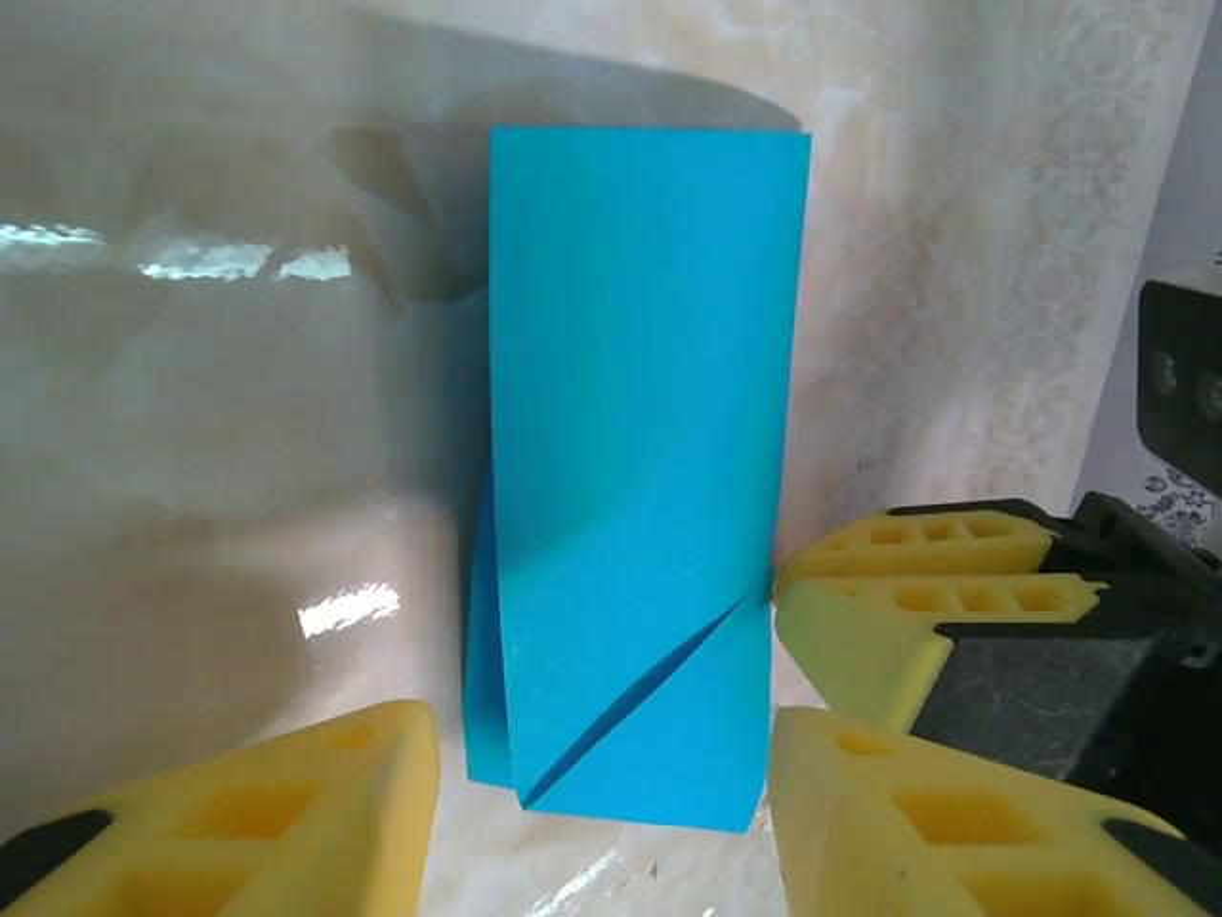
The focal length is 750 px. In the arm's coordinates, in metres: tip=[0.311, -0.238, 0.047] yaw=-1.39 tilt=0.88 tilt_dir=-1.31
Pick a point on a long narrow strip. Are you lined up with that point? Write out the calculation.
Long narrow strip: at (640, 440)
Going straight down, the gripper lands at: (498, 675)
Gap right in the picture ≈ 0.028 m
Gap up in the picture ≈ 0.029 m
Picture right, in the arm's axes = (cos(yaw), sin(yaw)) = (cos(-1.39), sin(-1.39)) = (0.180, -0.984)
Picture up, in the arm's axes = (-sin(yaw), cos(yaw)) = (0.984, 0.180)
Move = gap right × picture right + gap up × picture up = 0.028 × (0.180, -0.984) + 0.029 × (0.984, 0.180) = (0.034, -0.022) m
Target = tip + move = (0.311, -0.238) + (0.034, -0.022) = (0.345, -0.260) m
Length of the move = √(0.034² + (-0.022)²) = 0.040 m
Lined up (within 0.02 m)? 0.040 ≥ 0.02, so no
